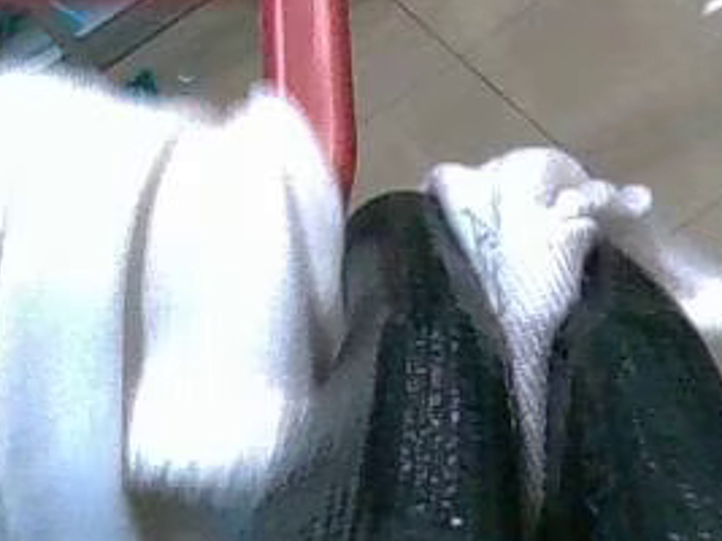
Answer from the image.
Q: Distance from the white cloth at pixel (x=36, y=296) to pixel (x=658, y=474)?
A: 4.9cm.
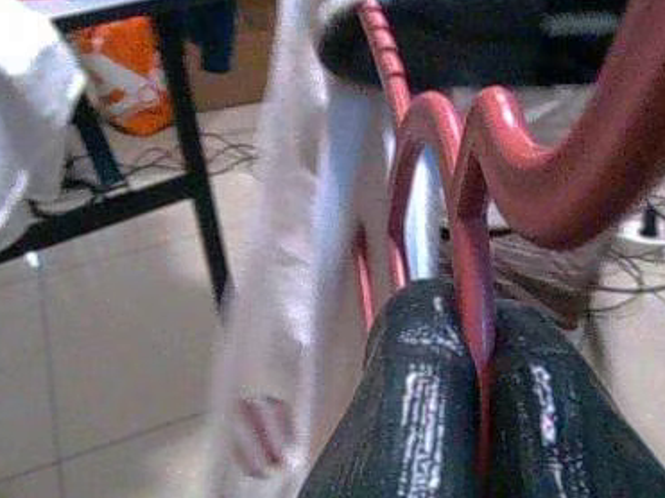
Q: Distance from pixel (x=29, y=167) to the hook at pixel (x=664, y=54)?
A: 71.3cm.
